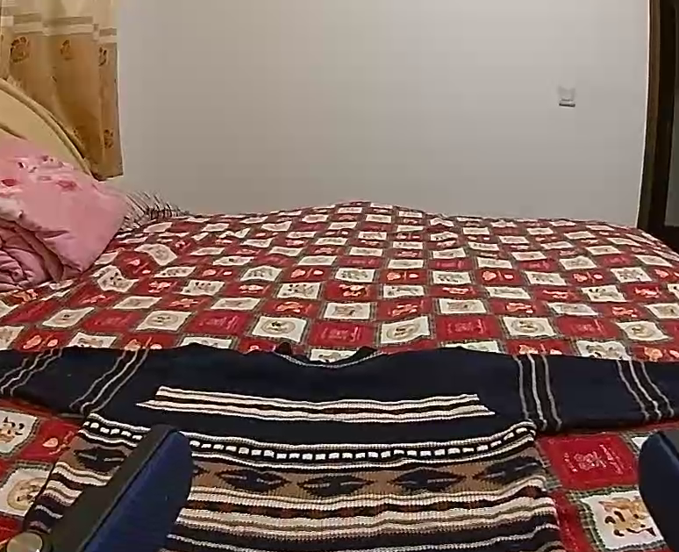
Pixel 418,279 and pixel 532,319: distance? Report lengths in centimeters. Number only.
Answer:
28.0
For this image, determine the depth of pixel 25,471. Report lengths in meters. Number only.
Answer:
0.456
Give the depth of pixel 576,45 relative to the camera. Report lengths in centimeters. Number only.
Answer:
219.3
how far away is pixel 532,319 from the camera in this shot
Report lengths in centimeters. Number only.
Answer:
81.6
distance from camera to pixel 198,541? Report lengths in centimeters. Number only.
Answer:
38.2
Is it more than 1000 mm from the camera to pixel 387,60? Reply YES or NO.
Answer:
YES.
